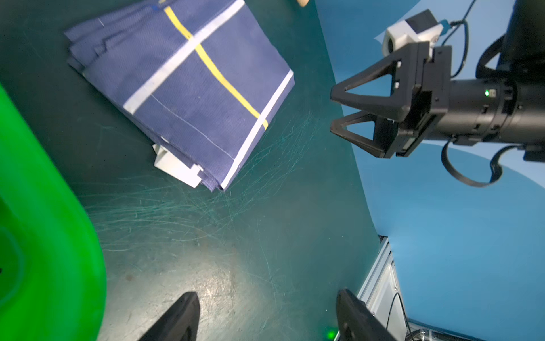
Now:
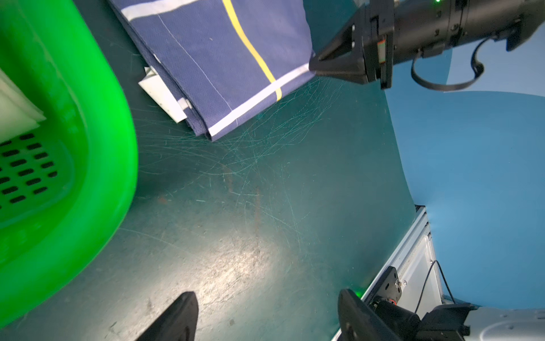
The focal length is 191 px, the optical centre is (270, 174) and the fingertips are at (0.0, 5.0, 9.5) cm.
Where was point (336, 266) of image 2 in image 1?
[311, 311]
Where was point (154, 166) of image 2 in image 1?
[121, 241]
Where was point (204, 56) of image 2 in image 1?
[198, 117]
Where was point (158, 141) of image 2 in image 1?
[128, 214]
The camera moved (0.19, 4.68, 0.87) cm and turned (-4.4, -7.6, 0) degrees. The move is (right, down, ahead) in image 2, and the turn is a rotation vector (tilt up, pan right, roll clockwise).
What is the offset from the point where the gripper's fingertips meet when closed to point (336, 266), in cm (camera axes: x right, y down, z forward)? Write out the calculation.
Same point in image 1: (311, 311)
Lens distortion: small, but non-square pixels can throw off triangulation
Depth ≈ 29.9 cm
Right of the camera ≈ 10.4 cm
Down from the camera ≈ 13.5 cm
Offset = (right, down, depth) − fingertips = (10.4, 13.5, 29.9) − (0.0, 5.0, 9.5) = (10.4, 8.5, 20.4) cm
Would the fingertips close on that exact spot? no
